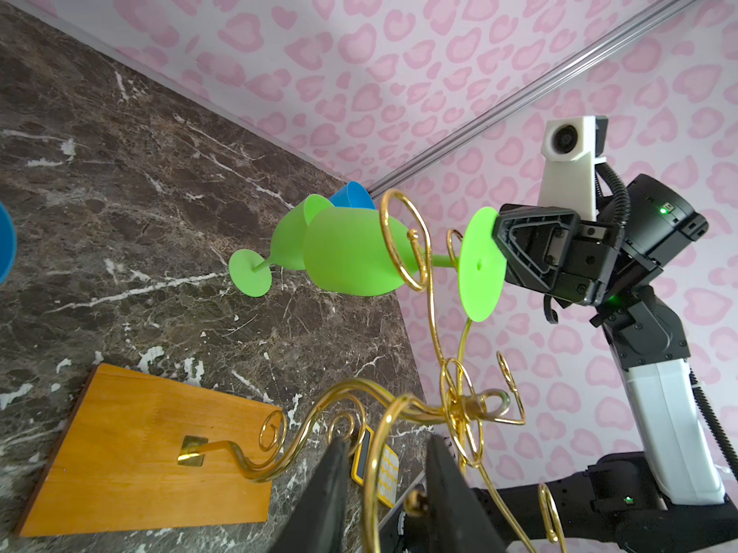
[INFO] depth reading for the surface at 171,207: 43 centimeters
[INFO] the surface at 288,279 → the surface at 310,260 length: 28 centimeters
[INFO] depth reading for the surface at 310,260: 29 centimeters
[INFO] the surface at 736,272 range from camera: 57 centimeters
